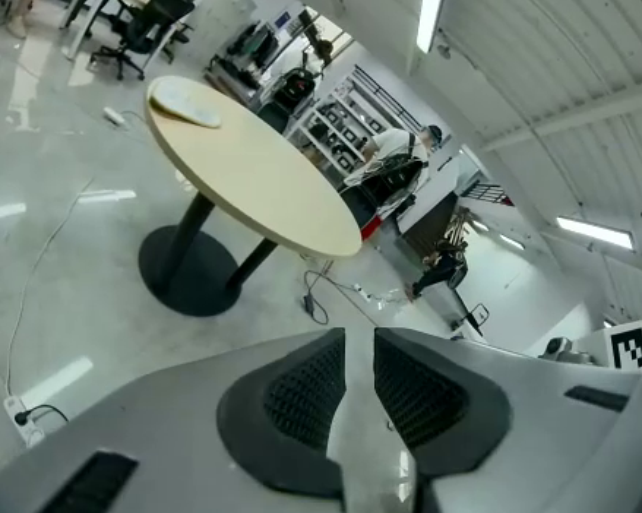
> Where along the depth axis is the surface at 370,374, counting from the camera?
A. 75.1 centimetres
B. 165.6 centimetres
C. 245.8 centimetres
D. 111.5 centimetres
B. 165.6 centimetres
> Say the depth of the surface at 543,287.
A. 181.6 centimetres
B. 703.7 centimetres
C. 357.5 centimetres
C. 357.5 centimetres
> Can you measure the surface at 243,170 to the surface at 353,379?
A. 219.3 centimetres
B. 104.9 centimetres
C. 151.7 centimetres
C. 151.7 centimetres
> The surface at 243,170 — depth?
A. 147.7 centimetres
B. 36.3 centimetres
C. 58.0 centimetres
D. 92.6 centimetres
C. 58.0 centimetres
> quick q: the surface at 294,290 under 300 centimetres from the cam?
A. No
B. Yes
B. Yes
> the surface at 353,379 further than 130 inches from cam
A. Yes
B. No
B. No
